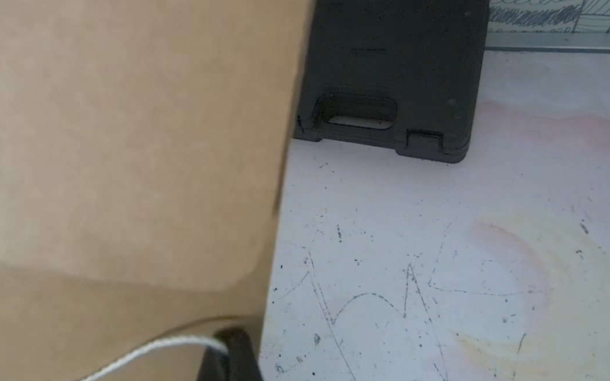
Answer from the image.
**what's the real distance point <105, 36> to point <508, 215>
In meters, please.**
roughly 0.459 m

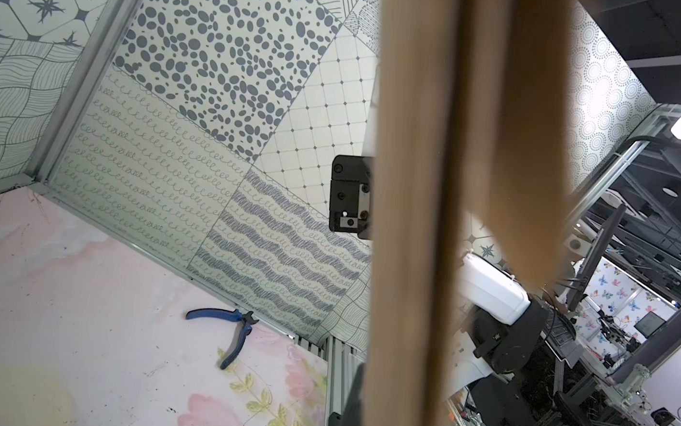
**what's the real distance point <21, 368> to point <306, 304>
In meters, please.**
roughly 0.509 m

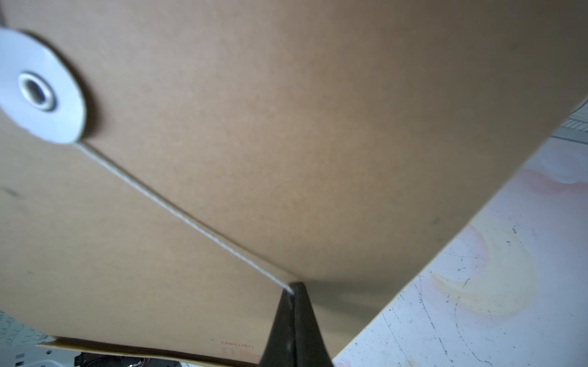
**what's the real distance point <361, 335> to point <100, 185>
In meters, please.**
roughly 0.421 m

